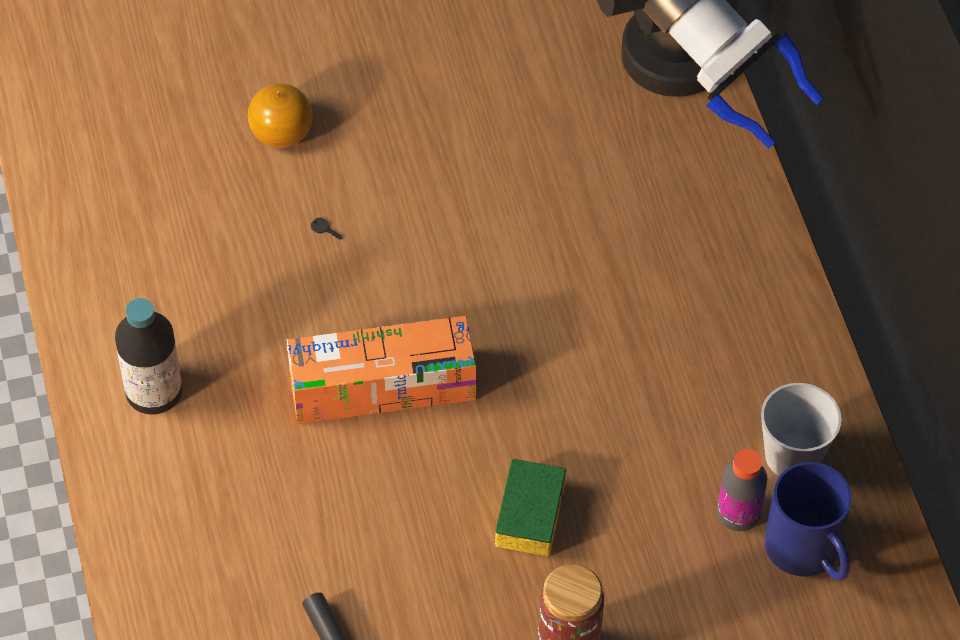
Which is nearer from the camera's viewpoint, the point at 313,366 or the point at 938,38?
the point at 938,38

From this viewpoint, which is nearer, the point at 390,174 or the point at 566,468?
the point at 566,468

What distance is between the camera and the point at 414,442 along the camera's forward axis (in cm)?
294.7

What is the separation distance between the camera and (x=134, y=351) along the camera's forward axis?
2.87 m

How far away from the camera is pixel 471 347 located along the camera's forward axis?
9.622 ft

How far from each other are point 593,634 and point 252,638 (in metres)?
0.37

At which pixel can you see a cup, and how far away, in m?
(798, 425), 2.942 m

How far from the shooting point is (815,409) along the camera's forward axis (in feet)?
9.56

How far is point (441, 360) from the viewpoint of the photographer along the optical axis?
9.590 feet

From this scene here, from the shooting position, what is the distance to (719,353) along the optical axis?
3.02 m

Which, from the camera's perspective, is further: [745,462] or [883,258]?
[883,258]

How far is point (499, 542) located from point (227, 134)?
25.46 inches

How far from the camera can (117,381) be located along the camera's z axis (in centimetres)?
298.8

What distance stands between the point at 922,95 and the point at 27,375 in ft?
5.44

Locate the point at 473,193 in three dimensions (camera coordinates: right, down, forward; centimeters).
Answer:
(-0.8, -14.9, 313.7)

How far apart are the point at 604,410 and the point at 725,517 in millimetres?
194

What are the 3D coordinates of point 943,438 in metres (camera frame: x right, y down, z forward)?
(0.510, 0.130, 2.932)

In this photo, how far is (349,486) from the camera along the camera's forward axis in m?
2.92

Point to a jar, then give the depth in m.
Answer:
[571, 605], 2.685 m
